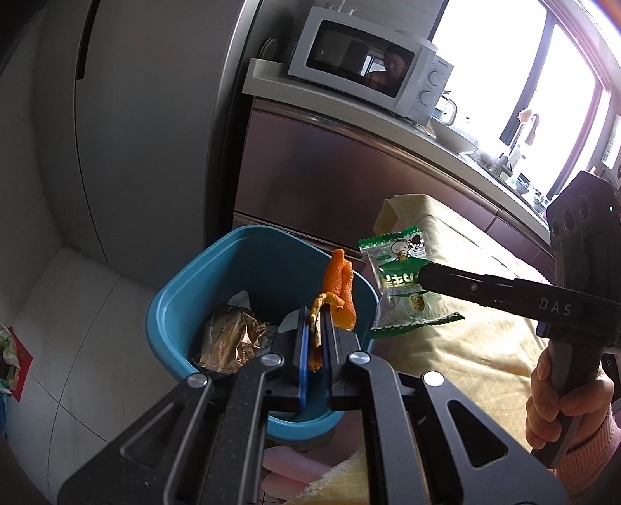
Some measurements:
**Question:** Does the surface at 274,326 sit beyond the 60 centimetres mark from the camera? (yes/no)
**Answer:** No.

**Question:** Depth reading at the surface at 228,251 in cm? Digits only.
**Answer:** 26.1

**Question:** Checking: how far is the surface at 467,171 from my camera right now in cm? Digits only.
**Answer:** 48.2

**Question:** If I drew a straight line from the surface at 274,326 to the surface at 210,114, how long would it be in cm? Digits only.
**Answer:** 40.5

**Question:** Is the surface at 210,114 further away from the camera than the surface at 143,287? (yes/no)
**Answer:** No.

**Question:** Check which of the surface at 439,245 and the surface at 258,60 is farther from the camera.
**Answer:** surface at 258,60

